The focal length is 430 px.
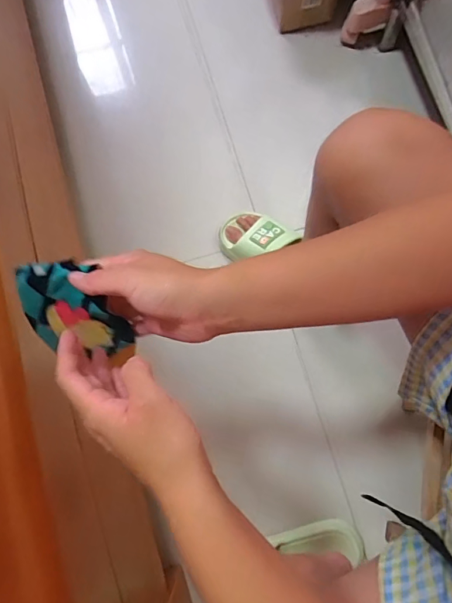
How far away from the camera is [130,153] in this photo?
1.121 m

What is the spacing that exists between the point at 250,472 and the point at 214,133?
0.874m

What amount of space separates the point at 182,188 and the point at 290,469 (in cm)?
79.0

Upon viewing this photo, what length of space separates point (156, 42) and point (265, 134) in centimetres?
42.2

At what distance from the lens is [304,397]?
81.1cm

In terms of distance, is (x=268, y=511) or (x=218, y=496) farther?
(x=268, y=511)

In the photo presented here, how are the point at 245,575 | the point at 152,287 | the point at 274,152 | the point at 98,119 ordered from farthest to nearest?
the point at 274,152
the point at 98,119
the point at 152,287
the point at 245,575

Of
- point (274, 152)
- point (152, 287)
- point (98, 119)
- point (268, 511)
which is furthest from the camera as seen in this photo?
point (274, 152)

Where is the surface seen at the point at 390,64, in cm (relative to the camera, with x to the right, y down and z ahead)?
(38.5, -55.3, 102.9)

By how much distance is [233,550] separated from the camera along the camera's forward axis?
24.7 cm

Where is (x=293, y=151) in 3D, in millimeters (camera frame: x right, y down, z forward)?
(184, -409, 1194)

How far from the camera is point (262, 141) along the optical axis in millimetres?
1184

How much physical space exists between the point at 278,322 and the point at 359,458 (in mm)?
596

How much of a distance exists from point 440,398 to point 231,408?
414mm

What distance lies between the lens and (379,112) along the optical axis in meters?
0.406

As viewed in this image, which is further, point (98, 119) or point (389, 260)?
point (98, 119)

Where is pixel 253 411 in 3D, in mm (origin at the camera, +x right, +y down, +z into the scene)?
(52, 208, 801)

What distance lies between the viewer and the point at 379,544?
29.55 inches

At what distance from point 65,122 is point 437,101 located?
31.04 inches

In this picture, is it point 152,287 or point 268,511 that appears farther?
point 268,511

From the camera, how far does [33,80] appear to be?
831 mm

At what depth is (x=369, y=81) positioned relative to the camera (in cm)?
105.8

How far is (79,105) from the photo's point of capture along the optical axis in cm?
104.4
